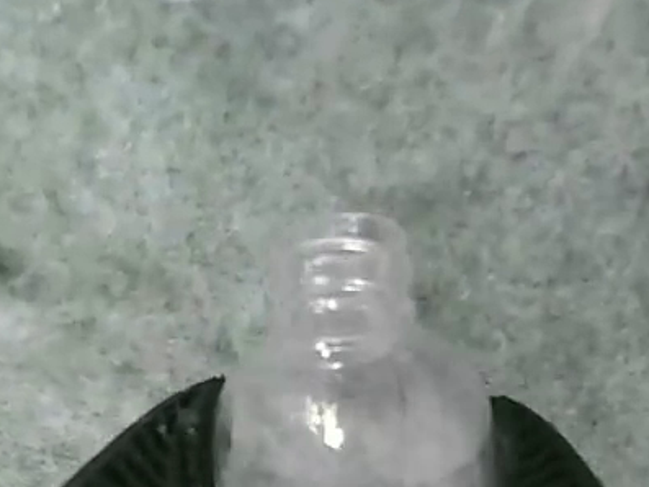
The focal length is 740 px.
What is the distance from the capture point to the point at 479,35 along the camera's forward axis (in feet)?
0.34

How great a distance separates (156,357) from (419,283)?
4.6cm

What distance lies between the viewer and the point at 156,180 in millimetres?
114

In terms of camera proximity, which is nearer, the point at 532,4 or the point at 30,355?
the point at 532,4

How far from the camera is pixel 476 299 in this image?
11.9cm

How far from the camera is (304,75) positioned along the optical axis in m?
0.11

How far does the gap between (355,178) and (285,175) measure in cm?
1.1

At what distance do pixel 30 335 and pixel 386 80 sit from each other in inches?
2.85

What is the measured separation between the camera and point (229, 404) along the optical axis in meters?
0.11

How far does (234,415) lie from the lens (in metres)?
0.11

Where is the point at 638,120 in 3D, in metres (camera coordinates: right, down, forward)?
(0.045, -0.018, 0.108)

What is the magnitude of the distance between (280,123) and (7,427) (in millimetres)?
74

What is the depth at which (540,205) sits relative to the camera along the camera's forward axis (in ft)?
0.37

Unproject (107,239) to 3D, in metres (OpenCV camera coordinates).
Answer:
(-0.035, -0.001, 0.118)

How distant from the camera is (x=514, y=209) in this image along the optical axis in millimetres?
114

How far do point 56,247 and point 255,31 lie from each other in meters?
0.05

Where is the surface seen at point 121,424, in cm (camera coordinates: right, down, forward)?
(-3.6, 3.2, 13.0)

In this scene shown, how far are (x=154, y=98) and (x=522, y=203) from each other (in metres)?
0.06

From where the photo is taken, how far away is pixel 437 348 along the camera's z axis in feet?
0.38
